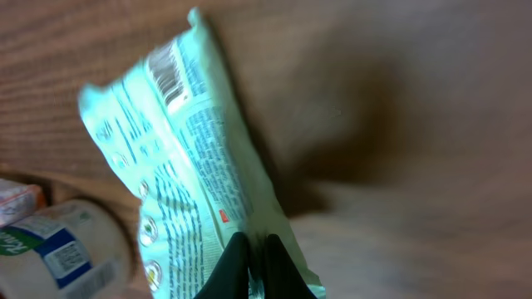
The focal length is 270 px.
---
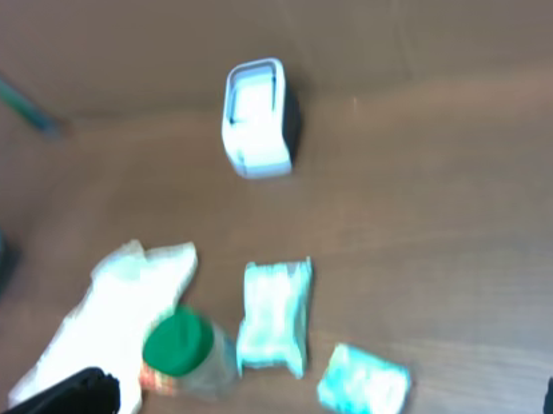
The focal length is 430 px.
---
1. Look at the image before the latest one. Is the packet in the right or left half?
left
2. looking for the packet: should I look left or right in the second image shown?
right
